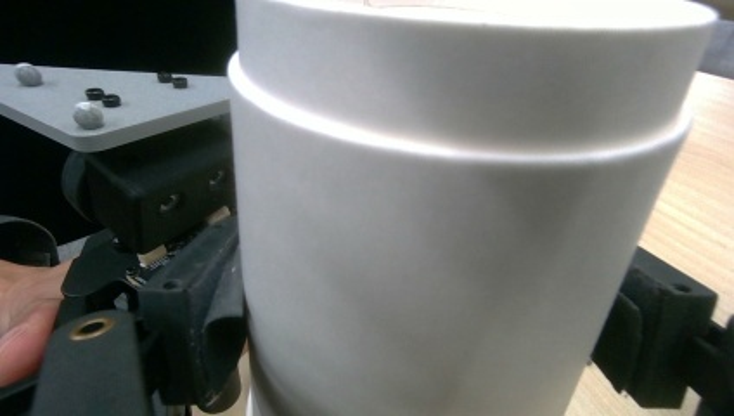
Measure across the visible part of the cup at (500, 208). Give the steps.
True size ~ 6.0 cm
Opposite edges: (238, 208), (651, 208)
Size in pixels = 651 - 238 = 413 px
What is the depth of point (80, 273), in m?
0.124
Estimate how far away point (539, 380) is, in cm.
6.0
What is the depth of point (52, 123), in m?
0.103
